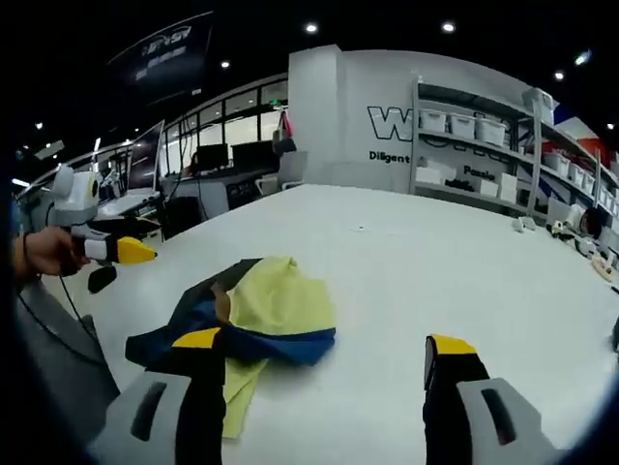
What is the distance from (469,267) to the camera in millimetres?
263

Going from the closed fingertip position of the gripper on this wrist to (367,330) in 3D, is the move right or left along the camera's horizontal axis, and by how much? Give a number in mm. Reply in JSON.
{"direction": "right", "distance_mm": 40}

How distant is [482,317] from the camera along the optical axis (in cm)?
17.8

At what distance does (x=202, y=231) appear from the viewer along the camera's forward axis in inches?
21.97

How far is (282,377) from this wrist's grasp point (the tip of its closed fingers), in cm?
9.5

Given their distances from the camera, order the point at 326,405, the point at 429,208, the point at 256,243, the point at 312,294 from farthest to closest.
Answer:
the point at 429,208, the point at 256,243, the point at 312,294, the point at 326,405

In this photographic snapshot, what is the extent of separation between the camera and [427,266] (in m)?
0.286

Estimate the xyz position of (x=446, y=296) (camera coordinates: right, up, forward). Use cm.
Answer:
(16.5, -7.2, 22.4)

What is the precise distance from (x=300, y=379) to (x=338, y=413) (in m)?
0.050

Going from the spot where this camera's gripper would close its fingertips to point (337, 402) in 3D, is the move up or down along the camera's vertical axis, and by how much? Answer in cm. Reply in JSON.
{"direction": "down", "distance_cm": 8.2}

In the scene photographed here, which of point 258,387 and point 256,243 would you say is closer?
point 258,387

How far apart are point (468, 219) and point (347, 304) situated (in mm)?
404

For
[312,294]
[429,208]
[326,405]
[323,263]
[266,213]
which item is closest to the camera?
[326,405]

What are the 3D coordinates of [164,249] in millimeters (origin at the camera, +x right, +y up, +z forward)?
(-456, -22, 473)

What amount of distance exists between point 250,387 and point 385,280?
21.9 centimetres

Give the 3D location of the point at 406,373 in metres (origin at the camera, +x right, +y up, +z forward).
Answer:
(0.080, -0.122, 0.149)

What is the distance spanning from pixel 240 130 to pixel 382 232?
2561mm

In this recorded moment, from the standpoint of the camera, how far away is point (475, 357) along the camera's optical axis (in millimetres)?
62

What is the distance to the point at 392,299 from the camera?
0.240 m

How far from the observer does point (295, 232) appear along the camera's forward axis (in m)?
0.458

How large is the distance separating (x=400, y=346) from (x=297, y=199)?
2.026 feet

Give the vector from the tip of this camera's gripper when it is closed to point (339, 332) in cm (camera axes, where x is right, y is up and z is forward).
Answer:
(1.0, -4.4, 8.0)

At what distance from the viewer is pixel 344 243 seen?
15.06 inches

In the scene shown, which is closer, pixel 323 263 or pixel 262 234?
pixel 323 263

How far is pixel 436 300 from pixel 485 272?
11.8 cm

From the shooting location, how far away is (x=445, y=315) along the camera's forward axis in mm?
198

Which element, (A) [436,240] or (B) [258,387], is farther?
(A) [436,240]
